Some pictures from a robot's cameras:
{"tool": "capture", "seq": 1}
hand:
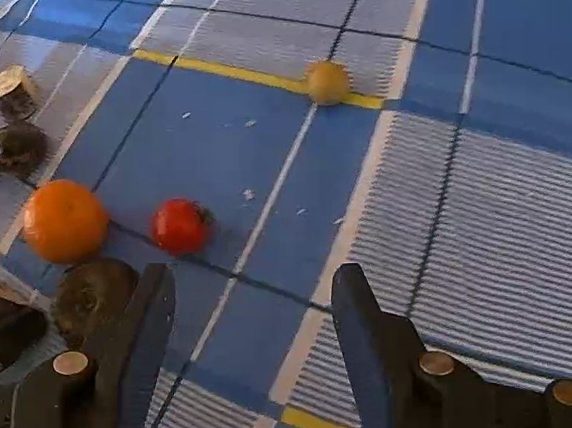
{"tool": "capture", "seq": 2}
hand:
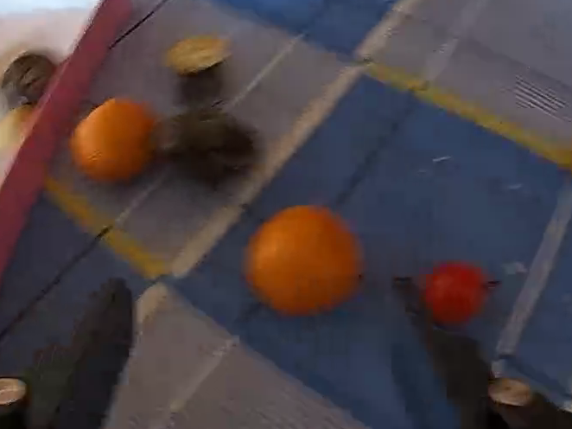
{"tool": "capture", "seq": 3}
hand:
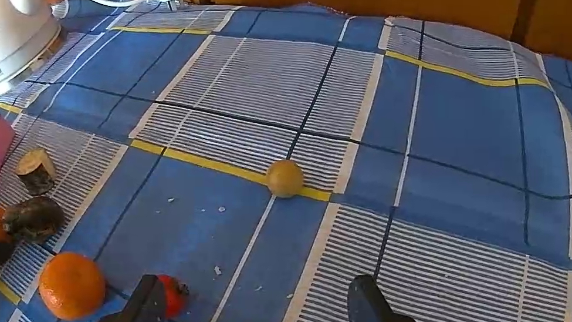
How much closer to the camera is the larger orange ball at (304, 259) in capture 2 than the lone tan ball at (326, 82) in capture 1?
4.3cm
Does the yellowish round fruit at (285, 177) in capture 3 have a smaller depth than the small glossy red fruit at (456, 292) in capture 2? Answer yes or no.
no
